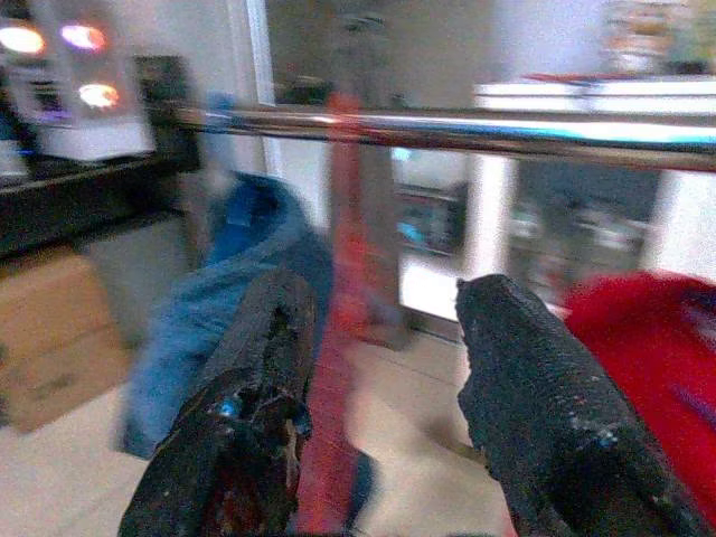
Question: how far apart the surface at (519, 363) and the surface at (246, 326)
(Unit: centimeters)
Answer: 4.5 centimeters

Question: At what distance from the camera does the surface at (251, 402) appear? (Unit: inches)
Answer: 2.5 inches

